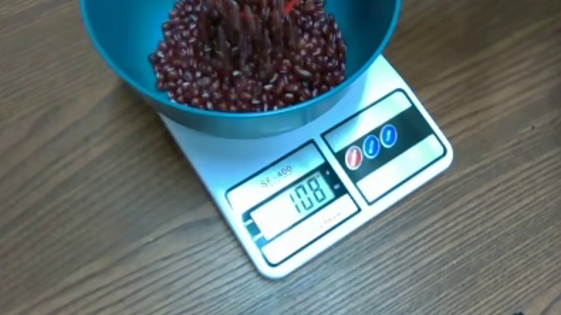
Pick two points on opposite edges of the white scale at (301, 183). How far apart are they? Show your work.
True size ≈ 15.2 cm
Edges: (216, 202), (404, 81)
Size in pixels = √((404 − 216)² + (202 − 81)²) = 224 px
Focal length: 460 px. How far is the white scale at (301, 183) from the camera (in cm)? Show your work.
Distance = focal length × true size / size in pixels = 460 × 15.2 / 224 = 31.2 cm
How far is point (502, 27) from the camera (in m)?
0.36
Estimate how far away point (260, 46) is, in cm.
25.6
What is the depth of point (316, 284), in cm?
28.9
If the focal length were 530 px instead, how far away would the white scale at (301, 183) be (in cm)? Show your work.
Distance = focal length × true size / size in pixels = 530 × 15.2 / 224 = 36.0 cm
